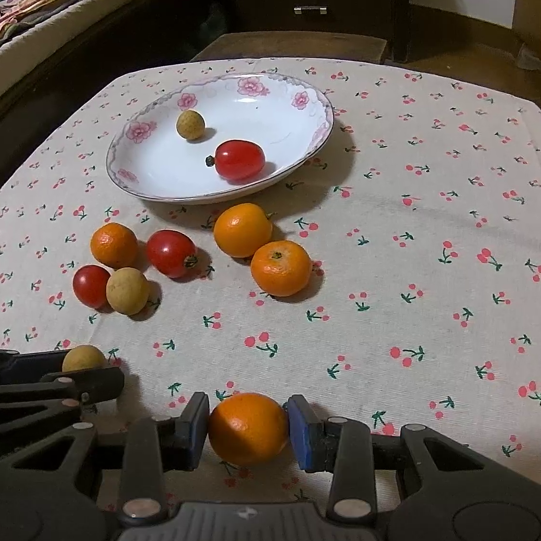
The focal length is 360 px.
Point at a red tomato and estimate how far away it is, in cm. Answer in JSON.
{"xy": [172, 250], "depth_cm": 21.2}
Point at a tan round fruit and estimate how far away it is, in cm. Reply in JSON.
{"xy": [127, 285], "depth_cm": 20.9}
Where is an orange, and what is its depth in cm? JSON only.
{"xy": [247, 426], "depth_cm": 12.8}
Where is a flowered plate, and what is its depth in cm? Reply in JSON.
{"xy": [276, 112], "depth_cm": 28.2}
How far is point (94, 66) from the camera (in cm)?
47.2
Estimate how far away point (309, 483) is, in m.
0.159
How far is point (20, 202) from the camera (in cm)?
31.6
